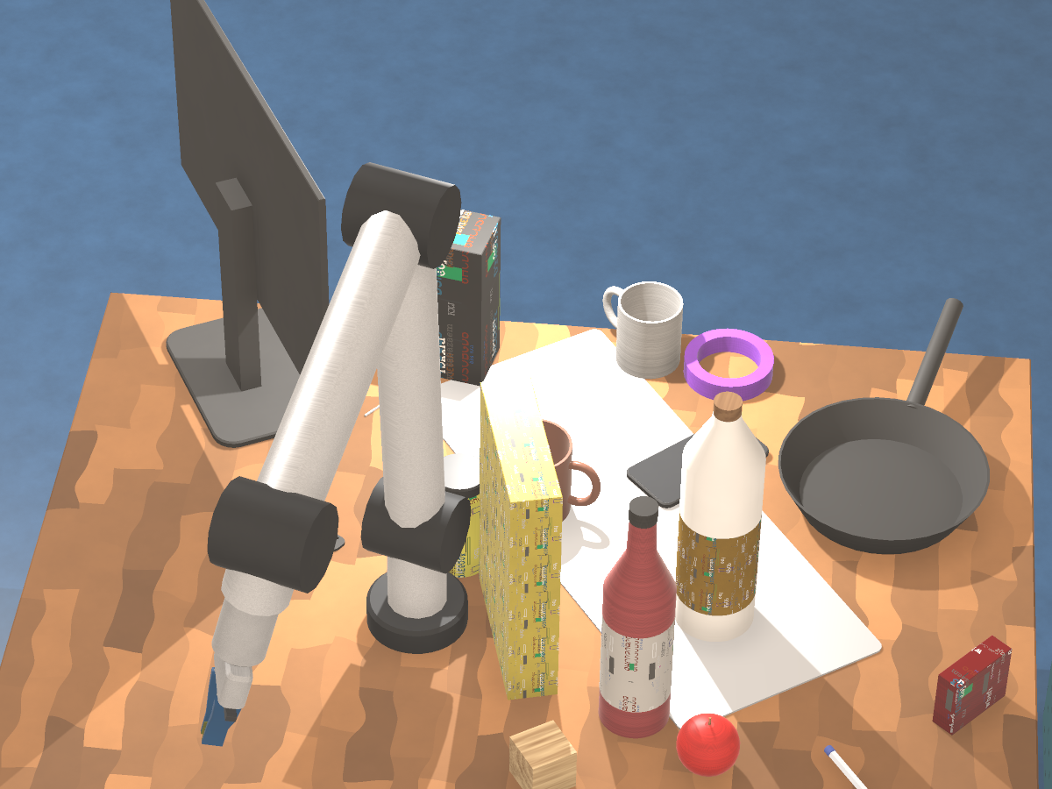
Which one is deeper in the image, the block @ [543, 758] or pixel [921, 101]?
pixel [921, 101]
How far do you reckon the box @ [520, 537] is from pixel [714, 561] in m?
0.25
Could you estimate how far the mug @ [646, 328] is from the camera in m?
4.04
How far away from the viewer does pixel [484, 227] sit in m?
3.98
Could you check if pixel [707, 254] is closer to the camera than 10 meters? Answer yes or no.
Yes
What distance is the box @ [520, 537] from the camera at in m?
3.54
